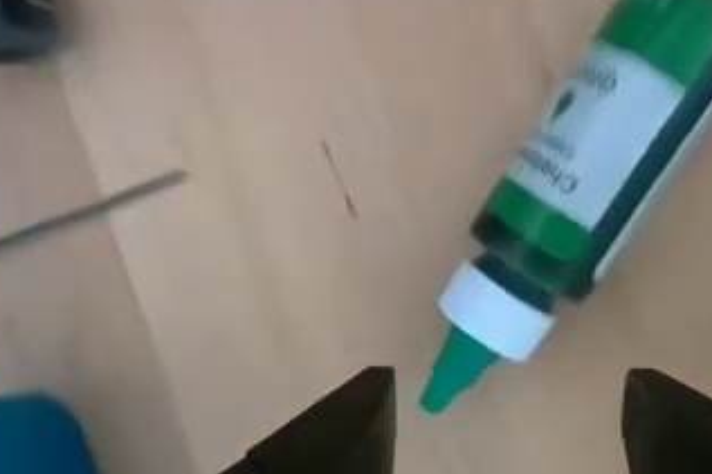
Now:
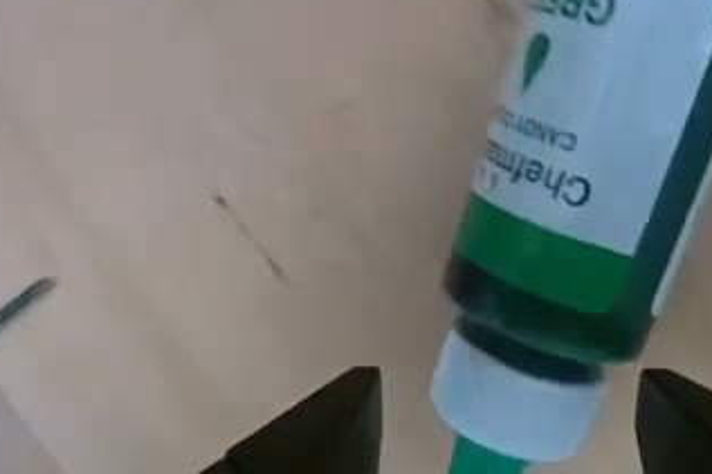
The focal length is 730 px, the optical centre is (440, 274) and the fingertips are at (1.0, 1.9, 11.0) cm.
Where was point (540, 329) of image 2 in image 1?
[525, 263]
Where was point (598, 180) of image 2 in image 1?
[582, 179]
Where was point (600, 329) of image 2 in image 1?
[561, 270]
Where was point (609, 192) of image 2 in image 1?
[586, 188]
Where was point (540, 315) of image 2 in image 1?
[527, 254]
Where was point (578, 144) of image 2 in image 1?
[575, 156]
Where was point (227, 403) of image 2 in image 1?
[285, 303]
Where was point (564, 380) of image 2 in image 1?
[533, 304]
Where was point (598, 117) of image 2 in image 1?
[591, 144]
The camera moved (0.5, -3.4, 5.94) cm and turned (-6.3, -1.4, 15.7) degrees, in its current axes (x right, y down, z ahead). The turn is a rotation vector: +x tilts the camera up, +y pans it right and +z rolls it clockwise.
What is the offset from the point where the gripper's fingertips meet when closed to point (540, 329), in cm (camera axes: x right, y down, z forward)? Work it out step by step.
Same point in image 1: (525, 263)
Lens distortion: small
With the camera's turn undone = (525, 263) rotated by (6.3, 1.4, -15.7) degrees = (527, 158)
Disparity in y = 158 - 329 = -171 px
Pixels from centre = 158 - 274 = -116 px
Depth = (focal length × move down - pixels from centre × move ahead) / disparity = (730 × (-3.4) - (-116) × 5.94) / (-171) = (-2482 - (-689.04)) / (-171) = -1792.96 / (-171) = 10.5 cm
Right of the camera = (x - centre x) × depth / focal length = (540 - 440) × 10.5 / 730 = 1.4 cm
Down from the camera = (y - centre y) × depth / focal length = (329 - 274) × 10.5 / 730 = 0.8 cm
From the fingertips = (right, down, depth) - fingertips = (1.4, 0.8, 10.5) - (1.0, 1.9, 11.0) = (0.4, -1.1, -0.5) cm
Between the fingers? maybe
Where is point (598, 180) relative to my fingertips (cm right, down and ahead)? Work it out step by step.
Same point in image 1: (582, 179)
Lens distortion: small
With the camera's turn undone = (582, 179) rotated by (6.3, 1.4, -15.7) degrees = (561, 57)
Disparity in y = 57 - 180 = -123 px
Pixels from centre = 57 - 274 = -217 px
Depth = (focal length × move down - pixels from centre × move ahead) / disparity = (730 × (-3.4) - (-217) × 5.94) / (-123) = (-2482 - (-1288.98)) / (-123) = -1193.02 / (-123) = 9.7 cm
Right of the camera = (x - centre x) × depth / focal length = (598 - 440) × 9.7 / 730 = 2.1 cm
Down from the camera = (y - centre y) × depth / focal length = (180 - 274) × 9.7 / 730 = -1.2 cm
From the fingertips = (right, down, depth) - fingertips = (2.1, -1.2, 9.7) - (1.0, 1.9, 11.0) = (1.1, -3.1, -1.3) cm
Between the fingers? no
